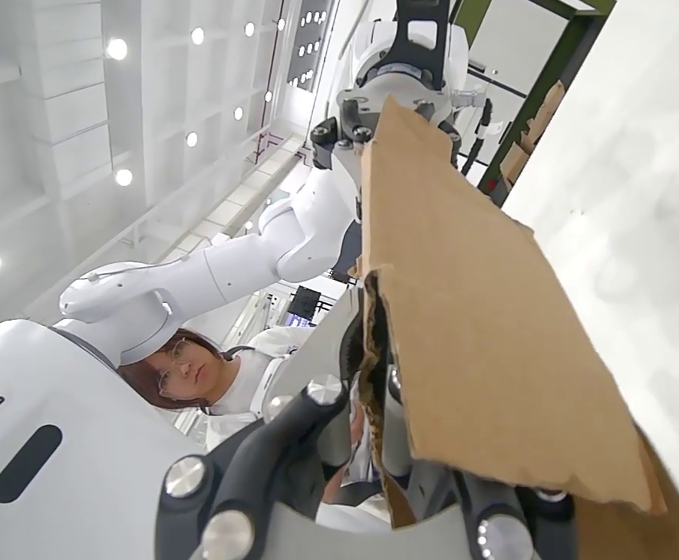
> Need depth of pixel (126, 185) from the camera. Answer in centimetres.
About 467.6 cm
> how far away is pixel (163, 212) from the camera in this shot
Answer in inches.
About 205.5 in
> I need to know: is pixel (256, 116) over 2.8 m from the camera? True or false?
True
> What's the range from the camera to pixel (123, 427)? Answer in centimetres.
About 39.0 cm
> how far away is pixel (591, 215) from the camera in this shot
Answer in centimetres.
About 35.3 cm
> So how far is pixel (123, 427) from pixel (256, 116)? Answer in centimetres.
About 694.8 cm
